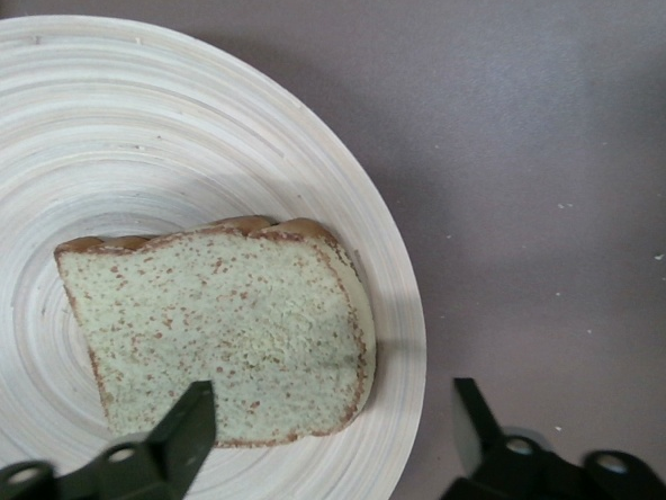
<question>If I poke the plate at (138, 128) on its left side, will it slide toward the centre of the photo?</question>
<answer>yes</answer>
<question>If the camera pans right, will the plate at (138, 128) drift toward the middle of the frame?</question>
<answer>no</answer>
